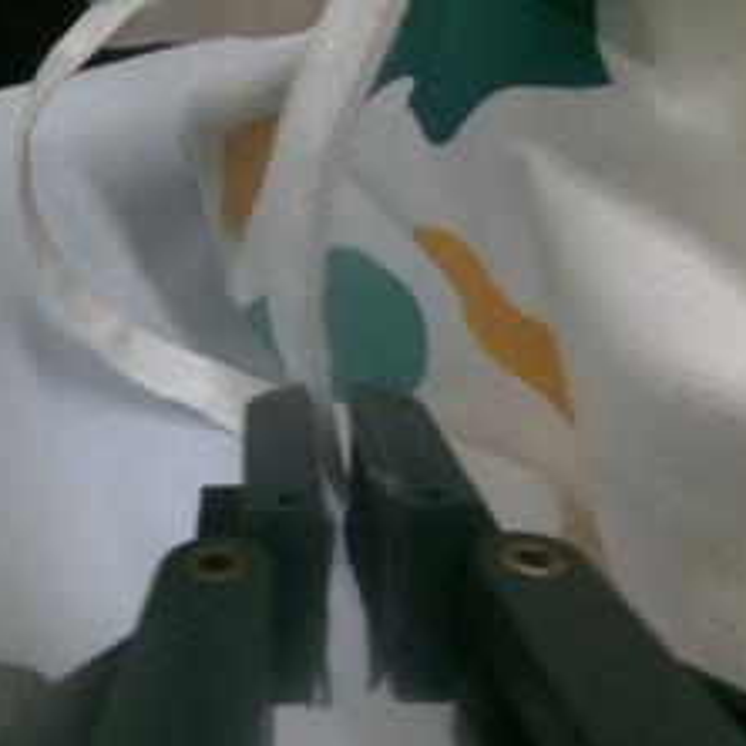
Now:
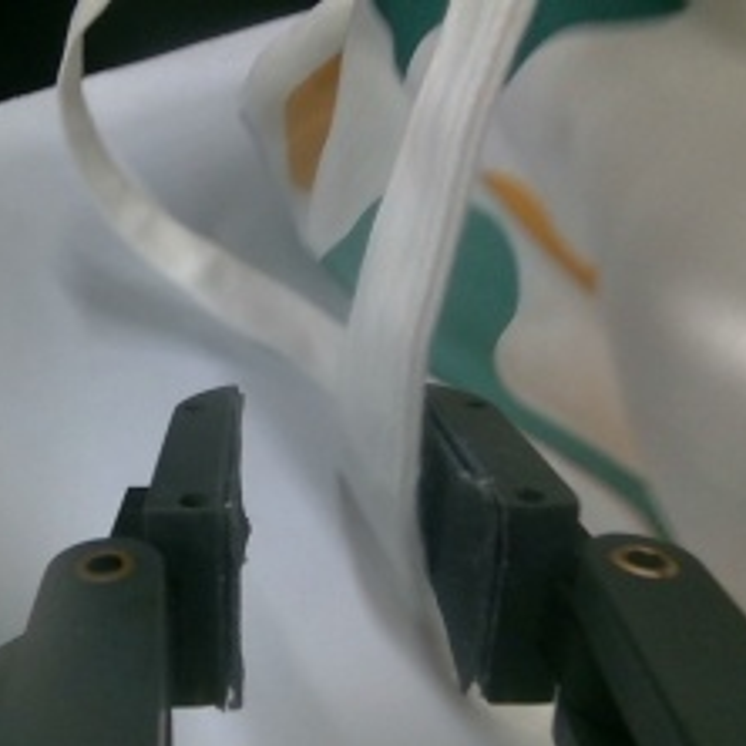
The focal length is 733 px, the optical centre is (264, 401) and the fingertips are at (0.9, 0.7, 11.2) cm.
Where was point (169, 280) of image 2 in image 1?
[84, 337]
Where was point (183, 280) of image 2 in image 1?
[94, 340]
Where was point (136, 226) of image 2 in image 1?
[54, 284]
